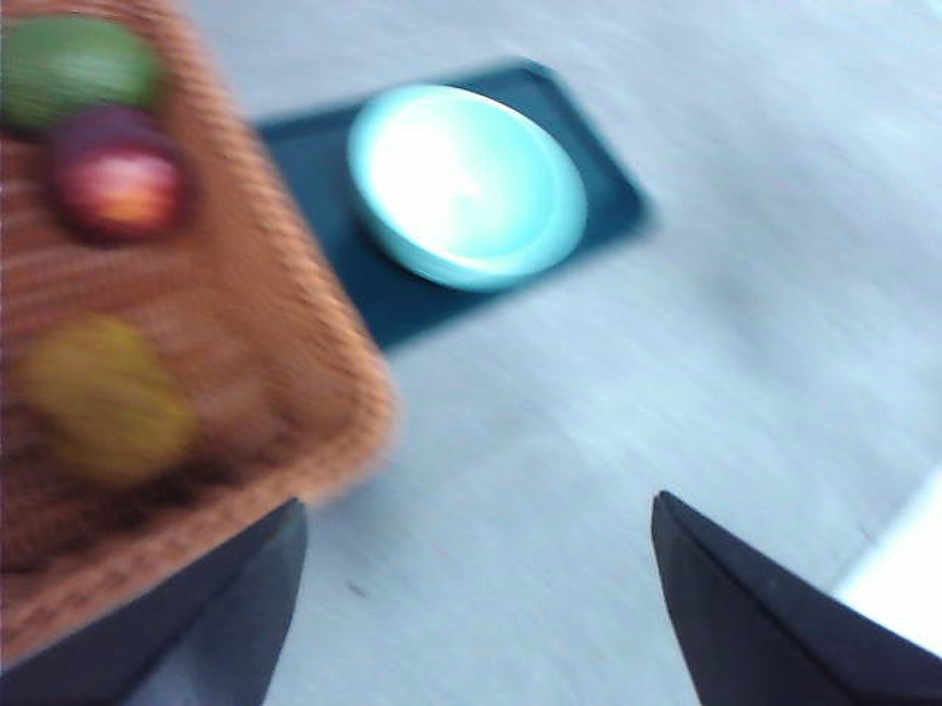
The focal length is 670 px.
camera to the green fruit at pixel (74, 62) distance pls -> Looks like 30.4 cm.
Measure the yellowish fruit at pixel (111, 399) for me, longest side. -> Maybe 6.9 cm.
